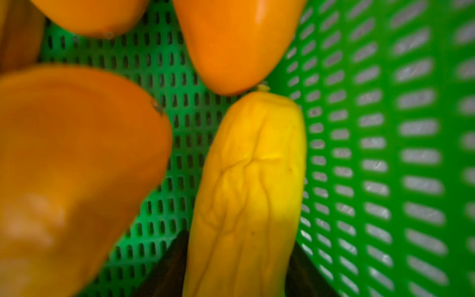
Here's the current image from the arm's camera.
relative position of the yellow mango near 247,192 wrt fingertips in gripper coords
[cm] Digits only. Use signs: + is left and down and forward. [-0.5, -3.9, -0.7]
